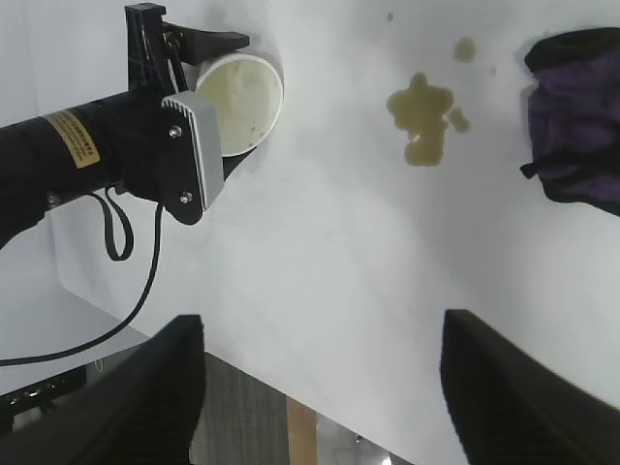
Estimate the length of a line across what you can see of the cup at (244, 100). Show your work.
Actual size: about 7.8 cm
Endpoints: (230, 55), (259, 144)
Size in pixels = sqrt((259 - 230)^2 + (144 - 55)^2) = 94 px
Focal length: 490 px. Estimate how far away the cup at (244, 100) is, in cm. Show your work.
Distance = focal length * actual size / size in pixels = 490 * 7.8 / 94 = 40.7 cm
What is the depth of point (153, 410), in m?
0.089
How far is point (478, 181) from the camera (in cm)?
31.8
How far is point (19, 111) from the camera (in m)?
0.799
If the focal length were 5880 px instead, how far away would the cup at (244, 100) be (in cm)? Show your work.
Distance = focal length * actual size / size in pixels = 5880 * 7.8 / 94 = 487.9 cm
